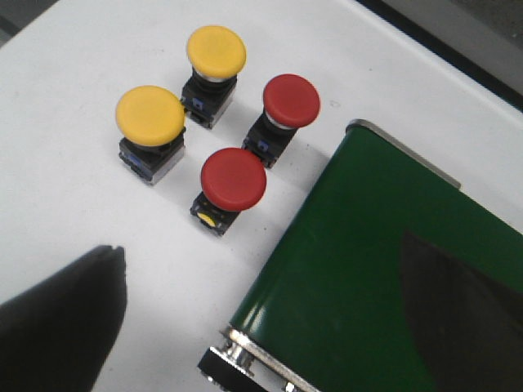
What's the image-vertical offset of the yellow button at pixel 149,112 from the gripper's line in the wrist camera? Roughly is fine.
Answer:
26 millimetres up
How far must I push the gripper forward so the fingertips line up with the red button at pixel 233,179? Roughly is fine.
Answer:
121 millimetres
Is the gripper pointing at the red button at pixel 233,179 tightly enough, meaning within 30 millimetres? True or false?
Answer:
true
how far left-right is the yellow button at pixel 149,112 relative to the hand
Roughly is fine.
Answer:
63 millimetres to the left
